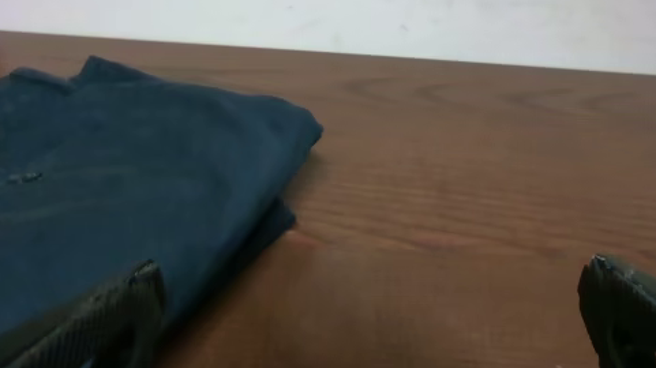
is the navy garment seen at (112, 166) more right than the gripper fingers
no
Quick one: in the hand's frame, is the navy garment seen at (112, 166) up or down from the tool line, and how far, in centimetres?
down 7
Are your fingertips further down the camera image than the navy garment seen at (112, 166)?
yes
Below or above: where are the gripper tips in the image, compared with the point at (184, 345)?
above
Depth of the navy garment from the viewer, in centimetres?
26
